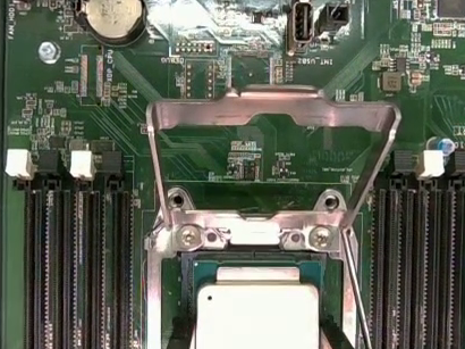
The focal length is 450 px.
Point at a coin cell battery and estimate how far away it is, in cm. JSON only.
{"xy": [110, 11], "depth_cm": 15.5}
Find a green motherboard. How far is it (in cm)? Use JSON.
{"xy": [211, 47], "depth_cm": 16.2}
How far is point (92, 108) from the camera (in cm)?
16.1
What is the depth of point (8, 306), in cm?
15.8
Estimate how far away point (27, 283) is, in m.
0.16
